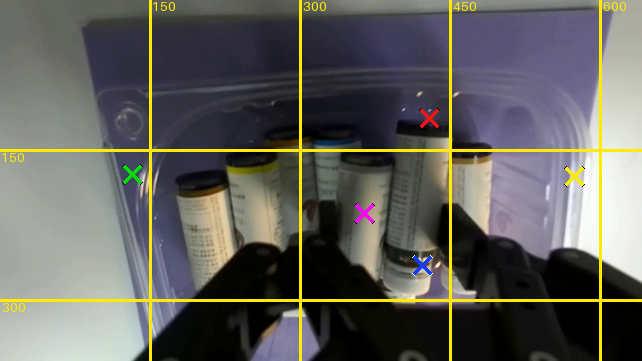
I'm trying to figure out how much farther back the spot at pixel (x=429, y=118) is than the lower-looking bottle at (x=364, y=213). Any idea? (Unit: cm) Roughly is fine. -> 3cm.
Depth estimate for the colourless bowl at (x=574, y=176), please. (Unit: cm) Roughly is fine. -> 19cm.
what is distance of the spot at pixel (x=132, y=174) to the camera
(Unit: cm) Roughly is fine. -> 22cm.
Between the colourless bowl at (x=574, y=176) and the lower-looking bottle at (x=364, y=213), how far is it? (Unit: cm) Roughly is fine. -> 12cm.
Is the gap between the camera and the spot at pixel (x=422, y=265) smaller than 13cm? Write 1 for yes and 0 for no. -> 0
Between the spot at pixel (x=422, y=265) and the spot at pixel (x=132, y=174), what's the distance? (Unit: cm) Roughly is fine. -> 17cm.
